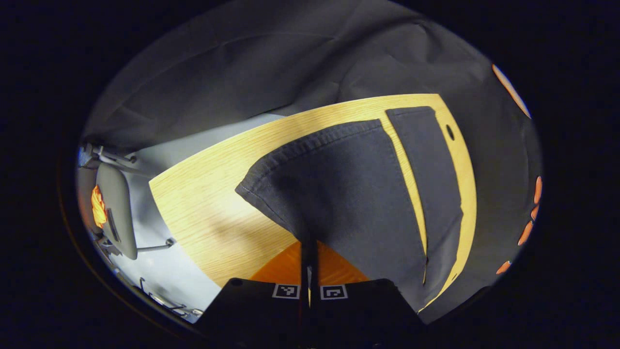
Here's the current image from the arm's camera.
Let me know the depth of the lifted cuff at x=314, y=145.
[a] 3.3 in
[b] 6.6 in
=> [b] 6.6 in
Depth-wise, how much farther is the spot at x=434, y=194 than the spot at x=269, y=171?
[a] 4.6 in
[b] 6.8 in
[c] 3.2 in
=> [c] 3.2 in
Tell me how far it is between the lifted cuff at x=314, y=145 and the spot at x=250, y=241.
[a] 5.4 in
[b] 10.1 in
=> [a] 5.4 in
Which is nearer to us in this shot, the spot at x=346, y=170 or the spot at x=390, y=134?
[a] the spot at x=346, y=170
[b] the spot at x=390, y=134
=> [a] the spot at x=346, y=170
